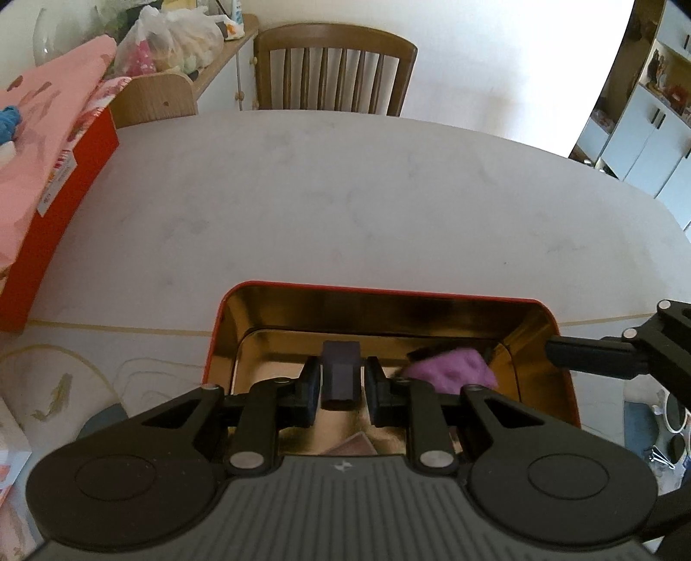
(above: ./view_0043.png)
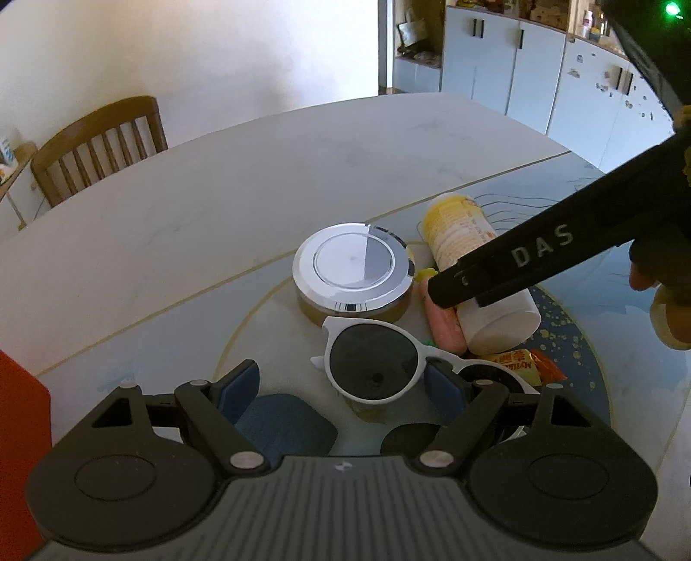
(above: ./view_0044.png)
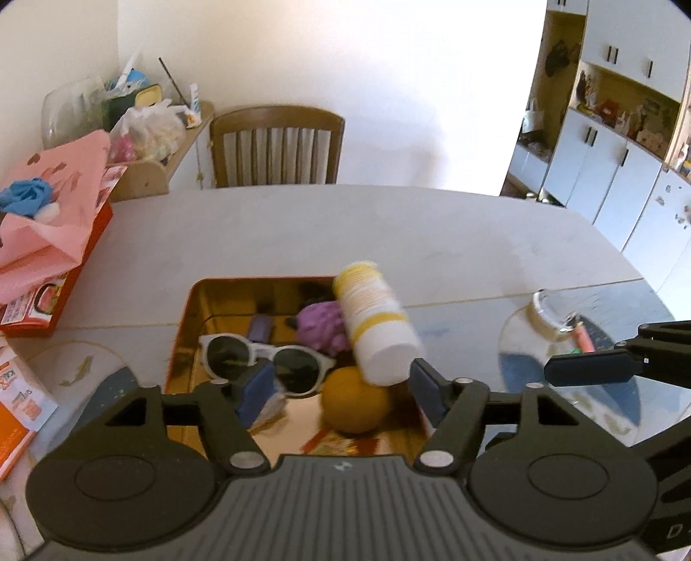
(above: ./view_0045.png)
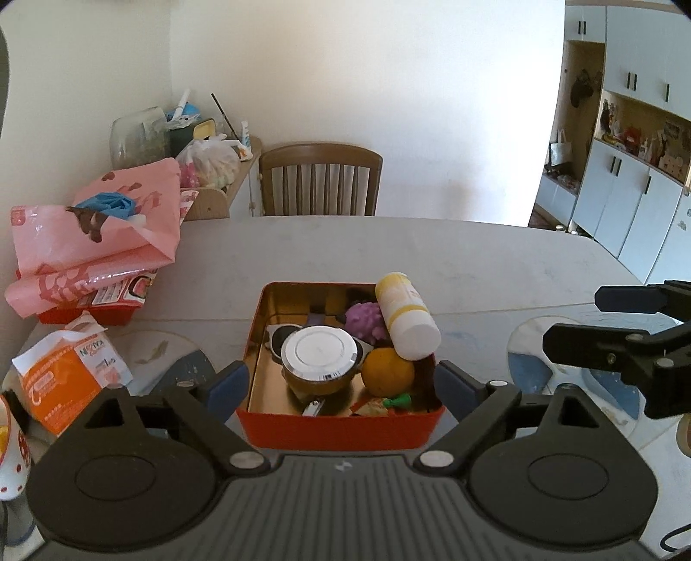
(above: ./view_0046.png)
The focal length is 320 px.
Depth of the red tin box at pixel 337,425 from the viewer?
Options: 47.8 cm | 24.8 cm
24.8 cm
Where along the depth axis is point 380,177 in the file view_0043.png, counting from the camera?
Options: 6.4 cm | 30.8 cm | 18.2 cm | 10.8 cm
30.8 cm
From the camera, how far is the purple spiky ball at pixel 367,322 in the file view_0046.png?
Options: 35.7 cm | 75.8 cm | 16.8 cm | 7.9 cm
35.7 cm
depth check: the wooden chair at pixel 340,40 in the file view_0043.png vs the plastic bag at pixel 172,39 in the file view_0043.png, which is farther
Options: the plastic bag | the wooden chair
the wooden chair
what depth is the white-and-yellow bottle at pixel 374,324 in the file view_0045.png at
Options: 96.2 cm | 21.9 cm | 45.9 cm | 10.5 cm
21.9 cm
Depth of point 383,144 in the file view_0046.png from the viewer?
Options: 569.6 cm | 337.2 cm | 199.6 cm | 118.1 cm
118.1 cm
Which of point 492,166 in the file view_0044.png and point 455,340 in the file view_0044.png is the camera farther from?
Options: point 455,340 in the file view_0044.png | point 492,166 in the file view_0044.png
point 492,166 in the file view_0044.png
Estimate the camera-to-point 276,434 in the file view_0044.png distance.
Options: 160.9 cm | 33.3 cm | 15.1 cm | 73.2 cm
15.1 cm
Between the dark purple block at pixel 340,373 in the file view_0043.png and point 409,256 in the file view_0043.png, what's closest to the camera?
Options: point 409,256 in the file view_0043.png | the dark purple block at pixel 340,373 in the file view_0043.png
the dark purple block at pixel 340,373 in the file view_0043.png
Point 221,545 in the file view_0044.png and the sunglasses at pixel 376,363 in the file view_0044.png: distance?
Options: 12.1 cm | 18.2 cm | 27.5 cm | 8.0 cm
12.1 cm
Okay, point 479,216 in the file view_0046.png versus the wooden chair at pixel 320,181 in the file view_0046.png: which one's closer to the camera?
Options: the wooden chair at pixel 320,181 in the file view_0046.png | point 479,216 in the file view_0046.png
the wooden chair at pixel 320,181 in the file view_0046.png
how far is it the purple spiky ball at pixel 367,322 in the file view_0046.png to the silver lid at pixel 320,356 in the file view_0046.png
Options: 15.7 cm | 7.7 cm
7.7 cm
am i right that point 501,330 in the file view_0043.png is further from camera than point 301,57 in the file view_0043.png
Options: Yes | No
No
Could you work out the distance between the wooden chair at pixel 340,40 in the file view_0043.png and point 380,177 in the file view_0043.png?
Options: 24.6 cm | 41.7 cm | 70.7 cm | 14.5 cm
70.7 cm
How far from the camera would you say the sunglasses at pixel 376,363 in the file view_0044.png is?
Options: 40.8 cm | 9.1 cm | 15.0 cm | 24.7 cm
15.0 cm
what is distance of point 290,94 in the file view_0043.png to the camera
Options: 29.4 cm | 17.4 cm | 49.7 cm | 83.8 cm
83.8 cm
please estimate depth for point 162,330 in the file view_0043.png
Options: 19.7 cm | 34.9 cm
19.7 cm
